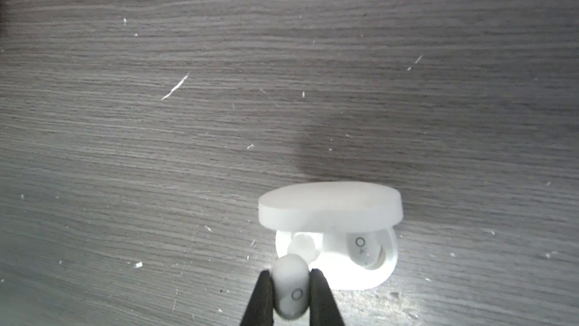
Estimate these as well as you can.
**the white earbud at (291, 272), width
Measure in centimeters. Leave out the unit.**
1.1

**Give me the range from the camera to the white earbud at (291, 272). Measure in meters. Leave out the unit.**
0.078

